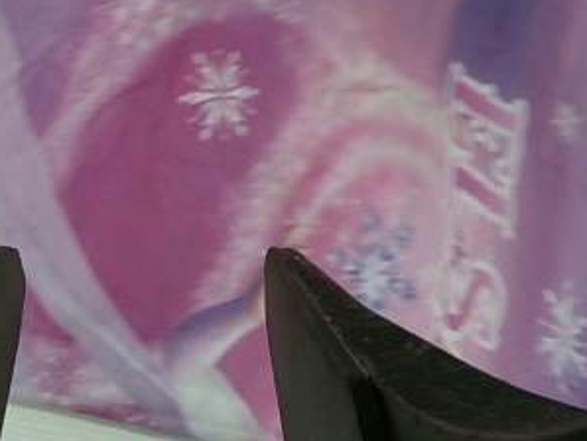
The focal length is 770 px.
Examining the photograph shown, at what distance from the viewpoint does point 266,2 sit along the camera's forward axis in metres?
0.38

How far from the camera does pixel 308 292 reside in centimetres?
11.7

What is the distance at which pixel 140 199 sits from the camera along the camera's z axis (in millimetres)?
329

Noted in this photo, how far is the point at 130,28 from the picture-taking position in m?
0.33

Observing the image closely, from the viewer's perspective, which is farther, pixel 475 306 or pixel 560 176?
pixel 560 176

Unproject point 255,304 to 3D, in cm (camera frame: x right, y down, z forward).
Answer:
(-1.9, 3.9, 36.9)

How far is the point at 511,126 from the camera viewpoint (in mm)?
531

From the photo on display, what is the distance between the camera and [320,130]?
1.316 ft

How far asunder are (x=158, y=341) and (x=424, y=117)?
221mm

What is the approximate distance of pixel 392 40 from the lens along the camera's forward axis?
0.45 m

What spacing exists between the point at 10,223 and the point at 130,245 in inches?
2.19

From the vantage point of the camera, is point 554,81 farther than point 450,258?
Yes

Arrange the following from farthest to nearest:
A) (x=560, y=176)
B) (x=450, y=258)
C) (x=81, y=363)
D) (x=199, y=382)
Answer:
(x=560, y=176) > (x=450, y=258) > (x=199, y=382) > (x=81, y=363)

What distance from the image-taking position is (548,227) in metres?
0.56

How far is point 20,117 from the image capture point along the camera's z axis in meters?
0.29

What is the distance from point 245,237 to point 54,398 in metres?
0.12

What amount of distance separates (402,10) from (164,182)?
0.20m

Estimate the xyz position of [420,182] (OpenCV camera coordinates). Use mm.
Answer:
(71, -22, 455)

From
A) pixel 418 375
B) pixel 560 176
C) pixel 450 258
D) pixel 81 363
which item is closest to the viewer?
pixel 418 375

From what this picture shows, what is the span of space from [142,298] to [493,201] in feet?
0.87

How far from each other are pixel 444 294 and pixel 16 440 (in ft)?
0.86

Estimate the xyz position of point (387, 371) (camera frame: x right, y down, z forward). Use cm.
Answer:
(1.0, 1.6, 8.8)

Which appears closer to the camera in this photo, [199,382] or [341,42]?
[199,382]
